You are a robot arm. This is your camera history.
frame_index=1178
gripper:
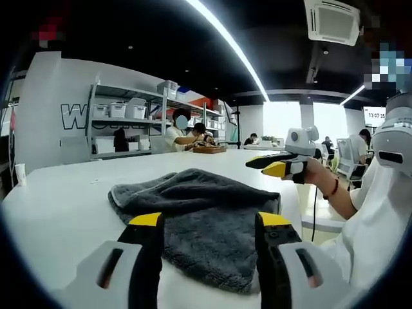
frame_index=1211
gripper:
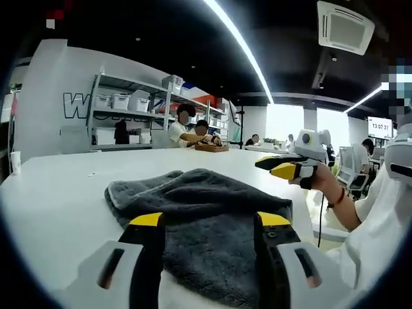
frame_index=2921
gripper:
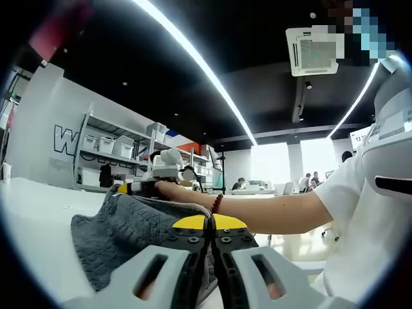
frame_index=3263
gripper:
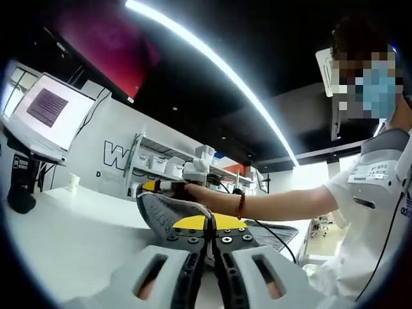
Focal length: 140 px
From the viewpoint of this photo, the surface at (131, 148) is 2.58m away.
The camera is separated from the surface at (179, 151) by 2.83m.
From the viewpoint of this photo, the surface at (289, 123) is 3.20m away.
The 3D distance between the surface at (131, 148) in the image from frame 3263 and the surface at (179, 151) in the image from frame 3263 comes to 1.05m.
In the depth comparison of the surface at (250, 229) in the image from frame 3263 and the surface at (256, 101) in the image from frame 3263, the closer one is the surface at (250, 229) in the image from frame 3263.
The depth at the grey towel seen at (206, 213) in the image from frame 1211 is 0.20m.
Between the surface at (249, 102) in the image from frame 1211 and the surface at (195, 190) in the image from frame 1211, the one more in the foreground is the surface at (195, 190) in the image from frame 1211.
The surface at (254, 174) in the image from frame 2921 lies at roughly 5.58m from the camera.
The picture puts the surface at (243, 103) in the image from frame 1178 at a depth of 5.82m.
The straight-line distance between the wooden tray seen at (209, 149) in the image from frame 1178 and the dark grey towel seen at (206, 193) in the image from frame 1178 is 1.17m.
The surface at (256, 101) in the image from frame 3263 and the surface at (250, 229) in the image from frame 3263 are 2.11m apart.
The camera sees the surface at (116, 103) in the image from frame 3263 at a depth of 2.39m.
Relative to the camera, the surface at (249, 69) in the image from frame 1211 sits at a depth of 3.12m.
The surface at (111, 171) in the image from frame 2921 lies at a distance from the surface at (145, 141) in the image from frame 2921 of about 1.07m.
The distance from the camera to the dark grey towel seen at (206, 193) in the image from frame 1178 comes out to 0.25m.
